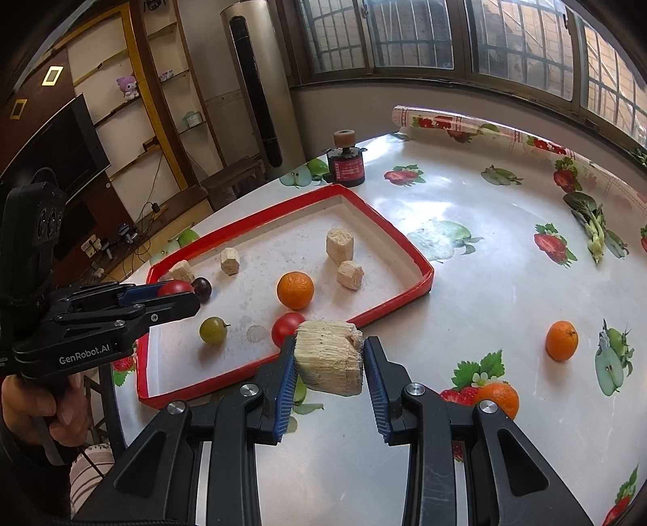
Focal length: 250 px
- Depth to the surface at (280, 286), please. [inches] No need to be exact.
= 9
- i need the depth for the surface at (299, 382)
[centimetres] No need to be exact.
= 19
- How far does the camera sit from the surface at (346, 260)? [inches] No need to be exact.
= 10
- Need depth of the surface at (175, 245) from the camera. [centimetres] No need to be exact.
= 33
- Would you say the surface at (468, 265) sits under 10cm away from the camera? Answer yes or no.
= no
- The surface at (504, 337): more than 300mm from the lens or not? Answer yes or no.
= no
